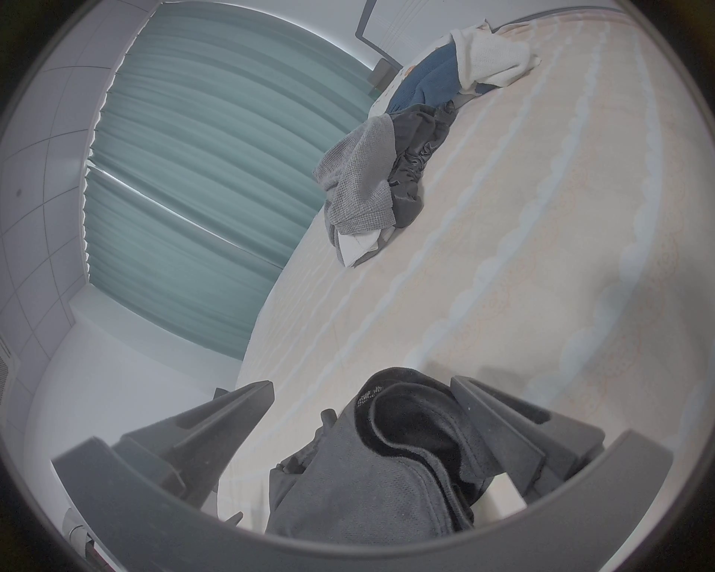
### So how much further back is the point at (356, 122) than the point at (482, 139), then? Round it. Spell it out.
ninety-five centimetres

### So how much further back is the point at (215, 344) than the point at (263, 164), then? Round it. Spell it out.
ninety centimetres

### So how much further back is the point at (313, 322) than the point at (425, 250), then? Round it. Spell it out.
seventeen centimetres

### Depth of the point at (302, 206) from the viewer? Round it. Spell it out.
one hundred forty centimetres

